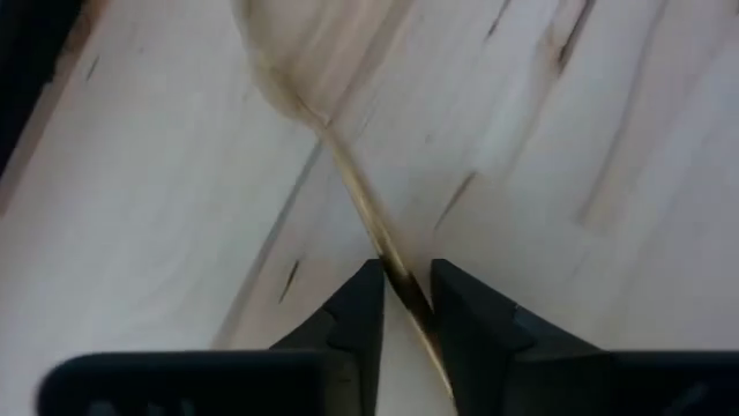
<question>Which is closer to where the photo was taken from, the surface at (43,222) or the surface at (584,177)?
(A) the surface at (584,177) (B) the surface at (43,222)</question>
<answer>(A) the surface at (584,177)</answer>
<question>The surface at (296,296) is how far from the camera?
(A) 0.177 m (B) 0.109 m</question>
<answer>(B) 0.109 m</answer>
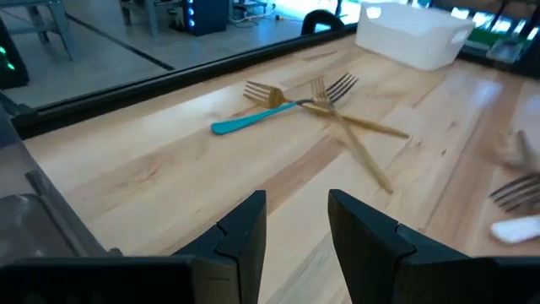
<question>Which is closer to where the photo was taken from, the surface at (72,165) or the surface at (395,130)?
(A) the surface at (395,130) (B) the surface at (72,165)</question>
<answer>(B) the surface at (72,165)</answer>
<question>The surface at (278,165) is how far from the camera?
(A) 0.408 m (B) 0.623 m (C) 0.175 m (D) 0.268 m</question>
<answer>(D) 0.268 m</answer>
